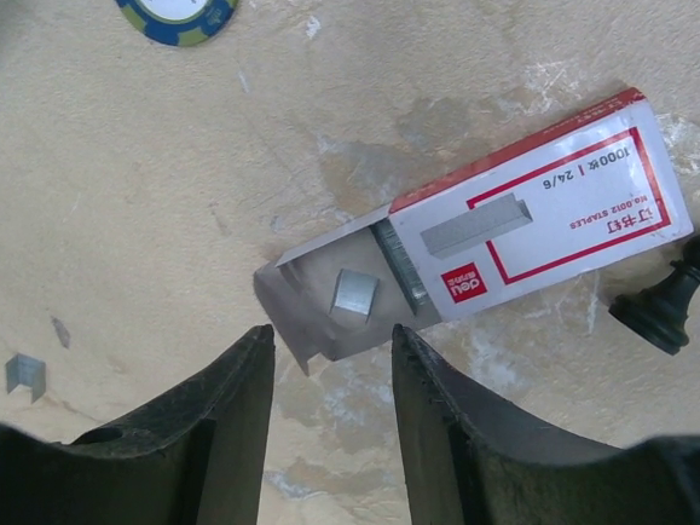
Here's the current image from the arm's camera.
distance from camera to pixel [177, 446]?
A: 223 mm
B: 67 mm
C: 36 mm
D: 122 mm
B
How far from the camera would you say pixel [275, 465] is?
A: 213 mm
B: 749 mm
C: 113 mm
D: 399 mm
A
Is it pixel [298, 214] or pixel [15, 371] that's farther from the camera?
A: pixel [298, 214]
B: pixel [15, 371]
B
how far away is pixel [450, 150] from the camera in this shot
A: 287 mm
B: 150 mm
B
From the camera, how far is pixel [310, 215]?
A: 836 mm
B: 166 mm
C: 285 mm
D: 488 mm
B
What's the distance from my viewpoint to pixel [659, 111]?
A: 36 mm
B: 70 mm
C: 136 mm
D: 264 mm
C
Give the 3D distance separating pixel [298, 214] and pixel [177, 446].
A: 305 mm
B: 152 mm
C: 215 mm
D: 107 mm
D
